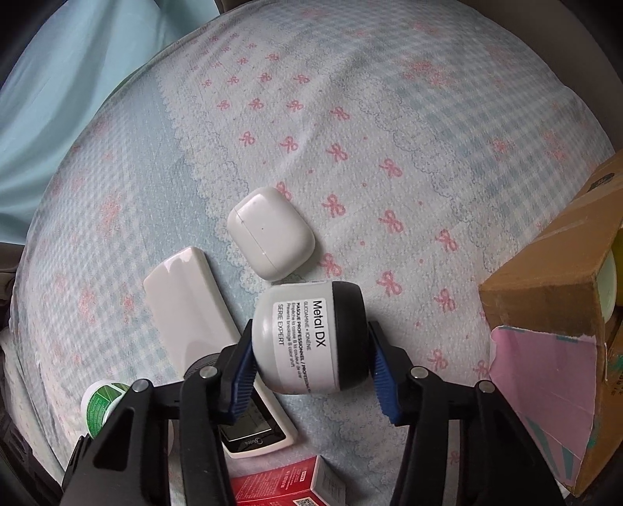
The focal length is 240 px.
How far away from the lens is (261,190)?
145 millimetres

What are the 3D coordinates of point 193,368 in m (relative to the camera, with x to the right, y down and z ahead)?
(-0.080, 0.068, 0.136)

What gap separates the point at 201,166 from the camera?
0.173 meters

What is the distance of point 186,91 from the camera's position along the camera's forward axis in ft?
0.638

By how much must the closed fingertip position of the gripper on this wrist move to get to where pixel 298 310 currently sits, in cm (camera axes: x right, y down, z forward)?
(-0.6, -2.0, -3.7)

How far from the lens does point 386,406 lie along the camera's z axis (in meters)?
0.070

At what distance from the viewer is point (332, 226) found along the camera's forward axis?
0.151 meters

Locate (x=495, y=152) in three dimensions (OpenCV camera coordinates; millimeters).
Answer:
(150, -93, 135)

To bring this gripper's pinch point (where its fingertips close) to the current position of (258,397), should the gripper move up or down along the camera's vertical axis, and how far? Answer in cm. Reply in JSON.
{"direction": "down", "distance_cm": 4.7}

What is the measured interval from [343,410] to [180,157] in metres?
0.245

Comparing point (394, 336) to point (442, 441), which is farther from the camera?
point (394, 336)

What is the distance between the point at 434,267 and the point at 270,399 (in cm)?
13.5

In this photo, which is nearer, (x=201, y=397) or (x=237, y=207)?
(x=201, y=397)

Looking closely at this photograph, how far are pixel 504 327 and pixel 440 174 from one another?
0.110 metres

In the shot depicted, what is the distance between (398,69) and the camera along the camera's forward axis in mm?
155

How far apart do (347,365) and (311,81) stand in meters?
0.220

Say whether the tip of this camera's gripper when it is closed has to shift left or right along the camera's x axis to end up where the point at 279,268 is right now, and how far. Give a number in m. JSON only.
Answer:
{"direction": "left", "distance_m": 0.020}

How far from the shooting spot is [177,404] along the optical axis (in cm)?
6.1

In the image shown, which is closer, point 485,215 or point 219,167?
point 485,215

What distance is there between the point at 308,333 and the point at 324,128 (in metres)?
0.147

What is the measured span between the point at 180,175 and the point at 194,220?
51mm

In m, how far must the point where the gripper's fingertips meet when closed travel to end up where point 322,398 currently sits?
0.052

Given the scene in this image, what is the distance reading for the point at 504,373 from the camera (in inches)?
4.10

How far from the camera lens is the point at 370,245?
0.478 feet

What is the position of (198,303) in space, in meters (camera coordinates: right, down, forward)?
(-0.075, 0.025, 0.144)

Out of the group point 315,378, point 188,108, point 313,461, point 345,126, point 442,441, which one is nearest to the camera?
point 442,441

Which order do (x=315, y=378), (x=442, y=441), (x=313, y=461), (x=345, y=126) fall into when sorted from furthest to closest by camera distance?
(x=345, y=126) → (x=313, y=461) → (x=315, y=378) → (x=442, y=441)
